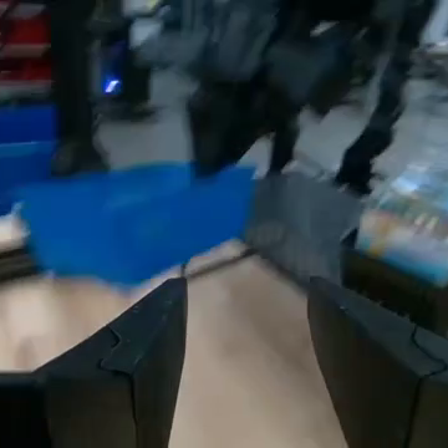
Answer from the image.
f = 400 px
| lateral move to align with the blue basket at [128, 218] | left by 57 mm |
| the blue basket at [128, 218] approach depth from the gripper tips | 114 mm |
